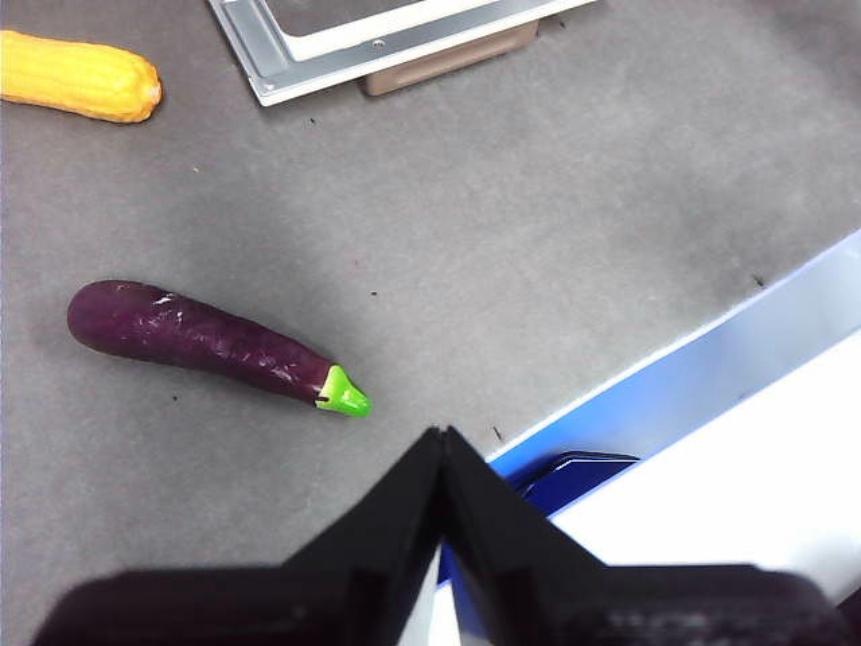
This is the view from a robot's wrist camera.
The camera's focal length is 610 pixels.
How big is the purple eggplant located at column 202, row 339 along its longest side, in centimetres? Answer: 15.1
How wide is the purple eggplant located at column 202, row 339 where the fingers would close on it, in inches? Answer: 1.3
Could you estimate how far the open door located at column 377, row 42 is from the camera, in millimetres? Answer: 390
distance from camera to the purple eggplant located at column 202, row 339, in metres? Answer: 0.320
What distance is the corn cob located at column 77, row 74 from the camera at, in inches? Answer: 14.6
